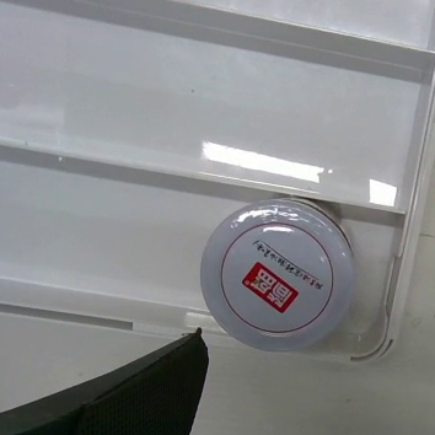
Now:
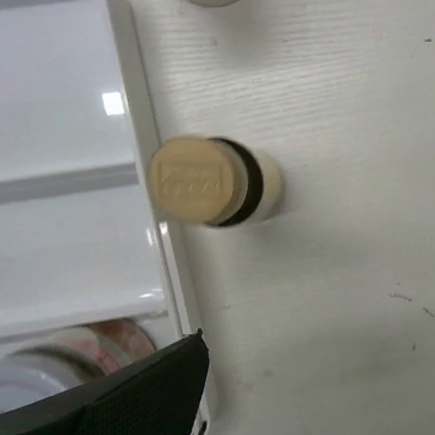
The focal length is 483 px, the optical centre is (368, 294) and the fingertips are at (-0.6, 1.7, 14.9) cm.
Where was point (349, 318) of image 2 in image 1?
out of view
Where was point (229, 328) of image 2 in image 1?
[422, 257]
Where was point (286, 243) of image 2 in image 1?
out of view
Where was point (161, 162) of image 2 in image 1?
out of view
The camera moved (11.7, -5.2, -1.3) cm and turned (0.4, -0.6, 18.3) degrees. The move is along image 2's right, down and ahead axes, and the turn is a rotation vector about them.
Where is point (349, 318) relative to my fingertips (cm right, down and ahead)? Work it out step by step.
Same point in image 1: out of view, so can't triangulate
Depth by eye ≈ 32.0 cm
Right of the camera = (x − centre x) × depth / focal length = (349 − 368) × 32.0 / 483 = -1.3 cm
Down from the camera = (y − centre y) × depth / focal length = (318 − 294) × 32.0 / 483 = 1.6 cm
From the fingertips = (right, down, depth) − fingertips = (-1.3, 1.6, 32.0) − (-0.6, 1.7, 14.9) = (-0.7, -0.1, 17.1) cm
If I closed now, would that point be between the fingertips? no
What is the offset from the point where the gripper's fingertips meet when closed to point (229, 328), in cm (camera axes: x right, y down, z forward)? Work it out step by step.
Same point in image 1: (422, 257)
Lens distortion: small
Corrected for the turn = (422, 257) rotated by (-0.4, 0.6, -18.3) degrees = (413, 244)
Shift in x = 413 − 229 = 184 px
Pixels from centre = 413 − 368 = 45 px
Depth = (focal length × move right − pixels from centre × move ahead) / shift = (483 × 11.7 − 45 × (-1.3)) / 184 = (5651.1 − (-58.5)) / 184 = 5709.6 / 184 = 31.0 cm
Right of the camera = (x − centre x) × depth / focal length = (229 − 368) × 31.0 / 483 = -8.9 cm
Down from the camera = (y − centre y) × depth / focal length = (328 − 294) × 31.0 / 483 = 2.2 cm
From the fingertips = (right, down, depth) − fingertips = (-8.9, 2.2, 31.0) − (-0.6, 1.7, 14.9) = (-8.3, 0.5, 16.1) cm
If I closed now, would that point be between the fingertips? no
